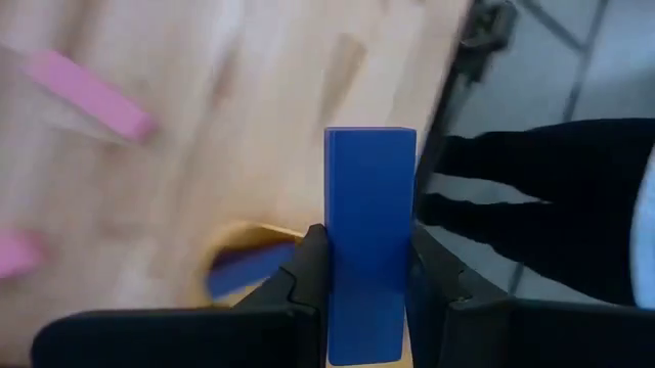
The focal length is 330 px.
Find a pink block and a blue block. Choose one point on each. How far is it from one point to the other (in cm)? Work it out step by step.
Pink block: pixel (69, 81), depth ≈ 23.8 cm
Blue block: pixel (369, 153), depth ≈ 9.0 cm
Gap across the image ≈ 21.1 cm
Depth gap = 23.8 - 9.0 = 14.8 cm
Straight-line distance = √(gap across the image² + depth gap²) = √(21.1² + 14.8²) = 25.8 cm
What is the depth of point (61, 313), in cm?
25.6
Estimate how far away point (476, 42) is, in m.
0.356
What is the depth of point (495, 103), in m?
1.291
